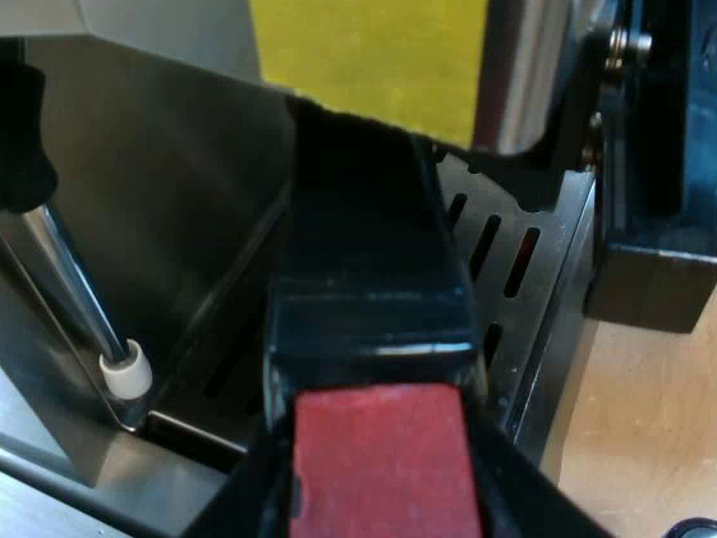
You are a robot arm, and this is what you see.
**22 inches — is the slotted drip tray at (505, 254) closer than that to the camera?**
yes

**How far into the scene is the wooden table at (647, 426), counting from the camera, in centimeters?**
31.1

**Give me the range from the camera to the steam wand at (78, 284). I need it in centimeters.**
18.9

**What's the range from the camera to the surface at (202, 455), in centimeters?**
24.3

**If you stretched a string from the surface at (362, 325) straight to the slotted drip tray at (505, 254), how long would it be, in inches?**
8.3

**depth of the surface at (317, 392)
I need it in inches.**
3.4

